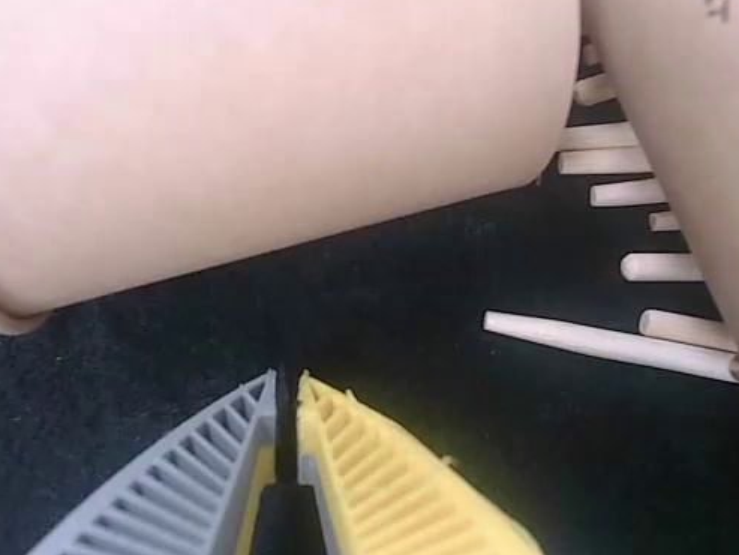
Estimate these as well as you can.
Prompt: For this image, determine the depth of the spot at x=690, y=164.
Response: Close to 0.11 m.

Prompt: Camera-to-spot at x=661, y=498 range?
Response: 0.14 m, roughly.

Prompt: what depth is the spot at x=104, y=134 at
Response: The depth is 0.09 m.

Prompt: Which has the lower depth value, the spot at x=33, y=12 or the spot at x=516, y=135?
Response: the spot at x=33, y=12

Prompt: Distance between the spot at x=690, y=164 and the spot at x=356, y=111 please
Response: I get 0.06 m.

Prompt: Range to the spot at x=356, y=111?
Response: 0.10 m.

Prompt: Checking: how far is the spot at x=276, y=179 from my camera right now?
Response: 0.10 m, roughly.

